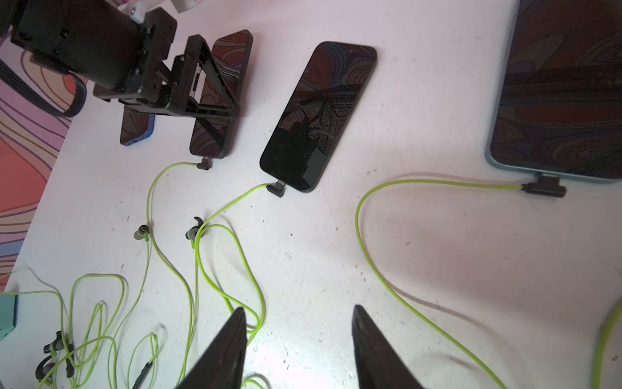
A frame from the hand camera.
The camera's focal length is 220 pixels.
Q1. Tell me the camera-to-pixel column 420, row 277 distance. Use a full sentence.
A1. Along the camera's viewing axis, pixel column 420, row 277 is 164mm out.

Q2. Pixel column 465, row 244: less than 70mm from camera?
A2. No

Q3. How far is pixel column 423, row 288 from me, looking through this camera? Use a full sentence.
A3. Seen from the camera, pixel column 423, row 288 lies at a depth of 162mm.

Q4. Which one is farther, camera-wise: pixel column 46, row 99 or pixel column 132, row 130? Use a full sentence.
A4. From the camera's viewpoint, the farther of pixel column 46, row 99 and pixel column 132, row 130 is pixel column 46, row 99.

